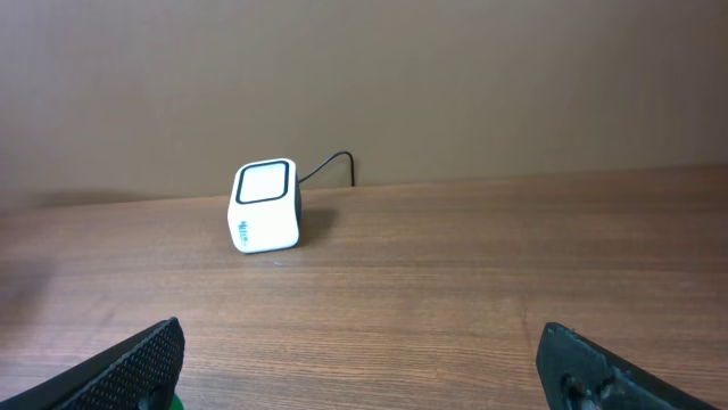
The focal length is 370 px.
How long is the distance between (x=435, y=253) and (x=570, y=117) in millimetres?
307

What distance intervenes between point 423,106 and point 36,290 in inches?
23.49

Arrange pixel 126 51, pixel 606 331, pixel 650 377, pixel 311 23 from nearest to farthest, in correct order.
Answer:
pixel 650 377, pixel 606 331, pixel 311 23, pixel 126 51

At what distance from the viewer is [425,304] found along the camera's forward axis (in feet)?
1.192

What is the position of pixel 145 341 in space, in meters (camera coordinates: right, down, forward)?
(-0.046, 0.029, 0.079)

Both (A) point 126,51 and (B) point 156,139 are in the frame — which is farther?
(B) point 156,139

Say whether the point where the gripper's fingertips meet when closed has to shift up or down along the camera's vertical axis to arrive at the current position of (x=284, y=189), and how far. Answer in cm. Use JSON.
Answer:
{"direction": "up", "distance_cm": 5.5}

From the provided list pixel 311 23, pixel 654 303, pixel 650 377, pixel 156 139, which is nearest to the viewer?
pixel 650 377

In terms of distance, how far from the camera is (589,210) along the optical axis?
475mm

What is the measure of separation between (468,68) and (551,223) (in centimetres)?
24.5

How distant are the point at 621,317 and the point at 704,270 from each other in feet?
0.384

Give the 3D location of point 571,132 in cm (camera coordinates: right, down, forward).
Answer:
(31.8, -10.8, 55.1)

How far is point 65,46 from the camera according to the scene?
1.998 feet

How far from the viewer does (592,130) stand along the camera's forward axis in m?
0.544

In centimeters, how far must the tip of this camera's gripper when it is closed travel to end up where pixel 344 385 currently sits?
22.9

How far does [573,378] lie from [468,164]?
1.791 ft

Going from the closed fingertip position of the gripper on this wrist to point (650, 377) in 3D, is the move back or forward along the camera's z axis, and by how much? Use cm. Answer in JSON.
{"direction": "back", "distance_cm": 2.9}

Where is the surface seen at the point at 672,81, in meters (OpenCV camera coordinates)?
(0.426, -0.167, 0.497)

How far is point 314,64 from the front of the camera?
561 millimetres

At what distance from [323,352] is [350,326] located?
0.037m

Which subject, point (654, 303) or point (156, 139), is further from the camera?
point (156, 139)

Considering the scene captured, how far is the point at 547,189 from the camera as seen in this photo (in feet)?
1.778

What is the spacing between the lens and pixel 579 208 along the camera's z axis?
482mm

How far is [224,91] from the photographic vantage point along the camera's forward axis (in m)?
0.605

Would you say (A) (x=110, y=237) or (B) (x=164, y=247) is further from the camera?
(A) (x=110, y=237)

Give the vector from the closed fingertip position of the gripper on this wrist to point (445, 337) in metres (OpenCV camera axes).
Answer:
(0.075, 0.082, 0.229)

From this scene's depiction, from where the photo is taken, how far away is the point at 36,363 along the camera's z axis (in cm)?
36.5
